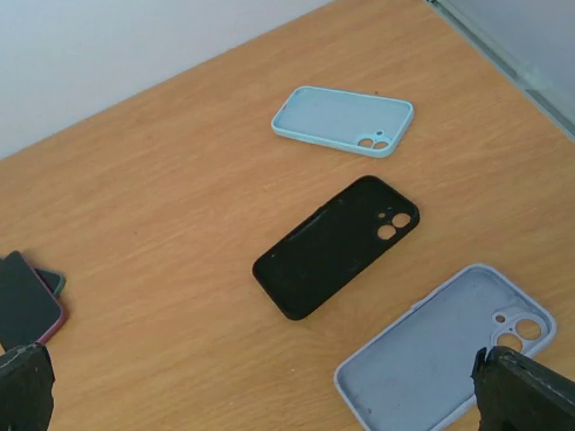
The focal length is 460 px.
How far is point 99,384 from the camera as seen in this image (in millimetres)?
417

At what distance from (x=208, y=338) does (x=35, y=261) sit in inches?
10.92

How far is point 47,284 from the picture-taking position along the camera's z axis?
503 mm

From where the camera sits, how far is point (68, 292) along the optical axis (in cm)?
49.7

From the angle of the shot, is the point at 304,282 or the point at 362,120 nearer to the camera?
the point at 304,282

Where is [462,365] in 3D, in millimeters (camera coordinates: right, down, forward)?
(125, 107, 337)

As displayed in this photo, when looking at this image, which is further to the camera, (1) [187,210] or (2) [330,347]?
(1) [187,210]

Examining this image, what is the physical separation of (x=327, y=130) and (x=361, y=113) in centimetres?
4.1

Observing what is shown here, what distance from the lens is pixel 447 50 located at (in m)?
0.54

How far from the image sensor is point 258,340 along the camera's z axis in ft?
1.30

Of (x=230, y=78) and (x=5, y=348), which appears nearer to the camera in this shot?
(x=5, y=348)

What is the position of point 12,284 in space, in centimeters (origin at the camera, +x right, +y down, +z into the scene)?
(-32.0, 8.0, 51.3)

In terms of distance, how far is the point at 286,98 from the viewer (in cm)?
57.7

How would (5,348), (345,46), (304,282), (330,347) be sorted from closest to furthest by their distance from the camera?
(330,347) → (304,282) → (5,348) → (345,46)

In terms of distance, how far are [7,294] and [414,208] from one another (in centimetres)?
45.2

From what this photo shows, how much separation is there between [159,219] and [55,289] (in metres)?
0.14

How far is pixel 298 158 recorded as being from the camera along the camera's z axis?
0.51 metres

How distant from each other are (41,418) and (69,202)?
1.835 feet

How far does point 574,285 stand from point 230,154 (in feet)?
1.19

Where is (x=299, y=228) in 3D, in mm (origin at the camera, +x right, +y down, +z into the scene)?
(11, 12, 444)

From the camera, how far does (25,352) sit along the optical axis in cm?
8.4

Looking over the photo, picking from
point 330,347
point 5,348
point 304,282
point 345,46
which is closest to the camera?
point 330,347

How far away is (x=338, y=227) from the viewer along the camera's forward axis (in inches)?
17.02
